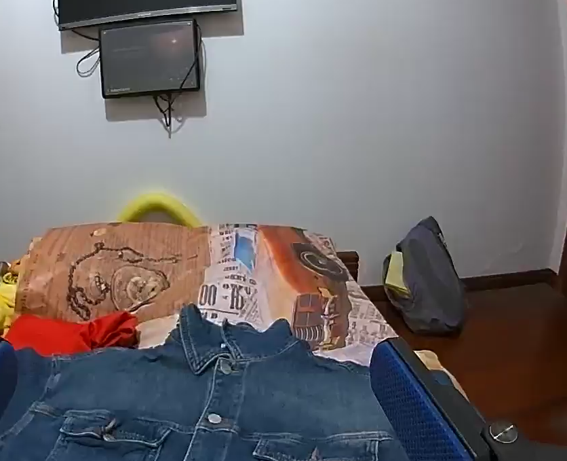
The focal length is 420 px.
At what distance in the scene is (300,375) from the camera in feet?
1.771

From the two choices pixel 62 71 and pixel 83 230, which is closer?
pixel 83 230

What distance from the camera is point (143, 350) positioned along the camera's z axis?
555 mm

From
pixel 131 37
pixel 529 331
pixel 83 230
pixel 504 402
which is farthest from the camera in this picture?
pixel 529 331

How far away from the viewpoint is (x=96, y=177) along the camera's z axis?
161.4 cm

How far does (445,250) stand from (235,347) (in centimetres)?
138.2

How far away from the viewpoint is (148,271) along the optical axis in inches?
34.58

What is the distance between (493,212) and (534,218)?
305mm

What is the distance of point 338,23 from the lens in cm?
155.9

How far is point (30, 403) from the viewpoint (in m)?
0.436

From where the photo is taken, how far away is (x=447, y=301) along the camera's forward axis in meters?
1.621

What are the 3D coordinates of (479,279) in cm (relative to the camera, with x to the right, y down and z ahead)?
(102.7, 24.4, 199.1)

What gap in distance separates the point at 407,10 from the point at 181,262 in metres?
1.439

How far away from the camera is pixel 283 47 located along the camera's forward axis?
1561mm

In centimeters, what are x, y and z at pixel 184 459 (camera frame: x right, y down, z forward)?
(-9.2, 23.6, 37.7)

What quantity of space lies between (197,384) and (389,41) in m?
1.579

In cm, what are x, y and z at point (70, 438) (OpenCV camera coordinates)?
(-22.5, 23.6, 38.2)

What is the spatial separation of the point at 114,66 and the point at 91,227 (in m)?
0.796

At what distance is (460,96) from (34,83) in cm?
186.2

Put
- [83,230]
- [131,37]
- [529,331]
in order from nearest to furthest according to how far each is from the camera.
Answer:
[83,230] → [131,37] → [529,331]

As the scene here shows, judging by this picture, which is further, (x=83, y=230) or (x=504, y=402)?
(x=504, y=402)

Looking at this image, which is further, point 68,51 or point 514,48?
point 514,48

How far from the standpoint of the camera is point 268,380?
53.0 cm
